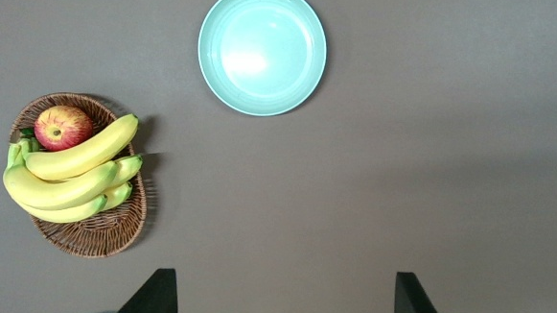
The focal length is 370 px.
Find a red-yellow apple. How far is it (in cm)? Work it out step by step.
Location: (62, 127)
Opposite edges: (56, 105), (70, 147)
Apparent span = √((70 − 56)² + (147 − 105)²) = 44 px
Real span ≈ 6.6 cm
Distance = focal length × real span ÷ apparent span = 370 × 6.6 ÷ 44 = 55.5 cm
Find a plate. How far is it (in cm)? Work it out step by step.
Location: (263, 38)
Opposite edges: (198, 49), (326, 49)
Apparent span = 326 − 198 = 128 px
Real span ≈ 19.8 cm
Distance = focal length × real span ÷ apparent span = 370 × 19.8 ÷ 128 = 57.2 cm
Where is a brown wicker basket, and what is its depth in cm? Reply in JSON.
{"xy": [105, 234], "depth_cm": 64.3}
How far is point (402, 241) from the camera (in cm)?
65.0
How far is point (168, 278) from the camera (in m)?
0.143
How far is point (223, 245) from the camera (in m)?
0.656
